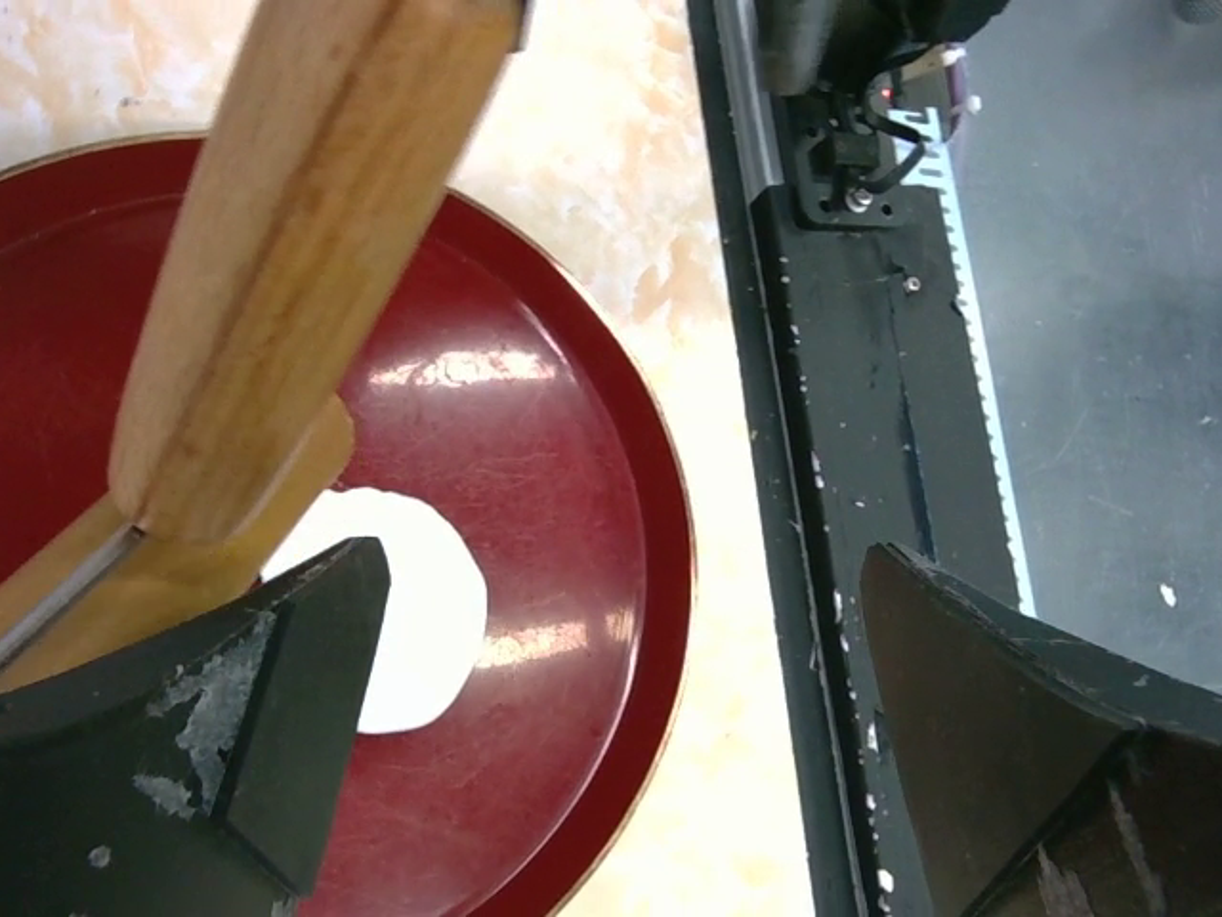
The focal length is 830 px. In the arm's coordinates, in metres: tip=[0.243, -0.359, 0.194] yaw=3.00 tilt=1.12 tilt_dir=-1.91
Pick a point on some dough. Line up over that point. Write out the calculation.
Dough: pixel (415, 612)
Spot straight below the gripper: (449, 600)
Gap right in the image ≈ -0.012 m
Gap up in the image ≈ -0.005 m
Image right, in the arm's axes = (cos(yaw), sin(yaw)) = (cos(3.00), sin(3.00)) = (-0.990, 0.141)
Image up, in the arm's axes = (-sin(yaw), cos(yaw)) = (-0.141, -0.990)
Move = gap right × image right + gap up × image up = -0.012 × (-0.990, 0.141) + (-0.005) × (-0.141, -0.990) = (0.013, 0.003) m
Target = tip + move = (0.243, -0.359) + (0.013, 0.003) = (0.256, -0.356) m
Distance to move = √(0.013² + 0.003²) = 0.013 m
Lined up to begin with (within 0.02 m)? 0.013 < 0.02, so yes
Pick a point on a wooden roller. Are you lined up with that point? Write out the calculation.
Wooden roller: pixel (291, 268)
Spot straight below the gripper: (449, 600)
Gap right in the image ≈ -0.057 m
Gap up in the image ≈ 0.027 m
Image right, in the arm's axes = (cos(yaw), sin(yaw)) = (cos(3.00), sin(3.00)) = (-0.990, 0.141)
Image up, in the arm's axes = (-sin(yaw), cos(yaw)) = (-0.141, -0.990)
Move = gap right × image right + gap up × image up = -0.057 × (-0.990, 0.141) + 0.027 × (-0.141, -0.990) = (0.053, -0.035) m
Target = tip + move = (0.243, -0.359) + (0.053, -0.035) = (0.296, -0.394) m
Distance to move = √(0.053² + (-0.035)²) = 0.064 m
Lined up (within 0.02 m)? 0.064 ≥ 0.02, so no
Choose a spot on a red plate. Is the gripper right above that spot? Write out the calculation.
Red plate: pixel (568, 478)
Spot straight below the gripper: (449, 600)
Gap right in the image ≈ 0.048 m
Gap up in the image ≈ 0.050 m
Image right, in the arm's axes = (cos(yaw), sin(yaw)) = (cos(3.00), sin(3.00)) = (-0.990, 0.141)
Image up, in the arm's axes = (-sin(yaw), cos(yaw)) = (-0.141, -0.990)
Move = gap right × image right + gap up × image up = 0.048 × (-0.990, 0.141) + 0.050 × (-0.141, -0.990) = (-0.055, -0.043) m
Target = tip + move = (0.243, -0.359) + (-0.055, -0.043) = (0.188, -0.402) m
Distance to move = √((-0.055)² + (-0.043)²) = 0.070 m
Lined up (within 0.02 m)? 0.070 ≥ 0.02, so no
